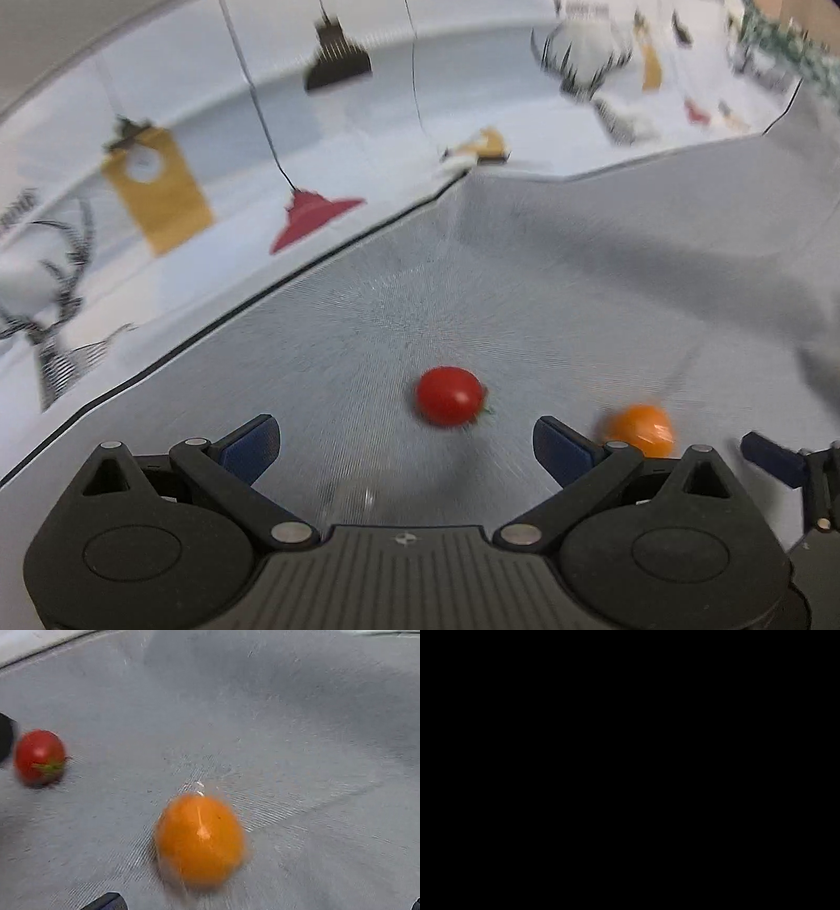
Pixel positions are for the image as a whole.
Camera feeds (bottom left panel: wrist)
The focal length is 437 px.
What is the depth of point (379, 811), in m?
0.20
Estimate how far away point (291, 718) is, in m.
0.25
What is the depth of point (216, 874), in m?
0.17
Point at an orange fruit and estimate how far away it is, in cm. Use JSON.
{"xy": [199, 843], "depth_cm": 16.6}
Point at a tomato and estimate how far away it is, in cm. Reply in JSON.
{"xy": [41, 757], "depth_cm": 20.2}
